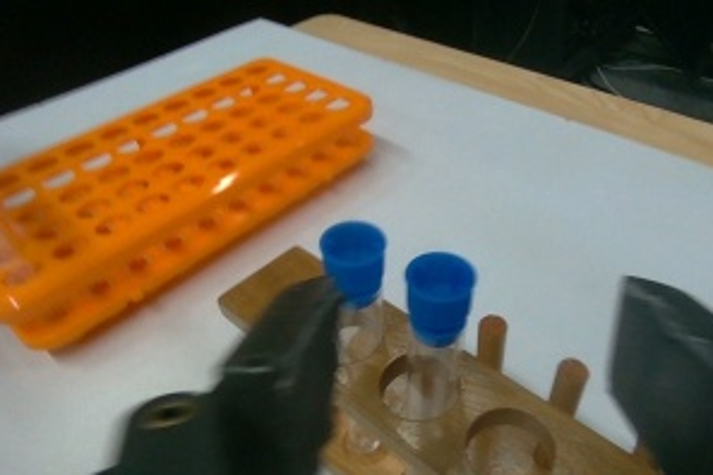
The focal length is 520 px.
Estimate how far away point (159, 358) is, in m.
0.265
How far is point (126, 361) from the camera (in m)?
0.265
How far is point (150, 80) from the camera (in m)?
0.501
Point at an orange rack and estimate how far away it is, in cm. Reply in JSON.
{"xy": [133, 200], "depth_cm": 28.0}
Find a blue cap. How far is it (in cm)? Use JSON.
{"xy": [440, 272], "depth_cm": 12.1}
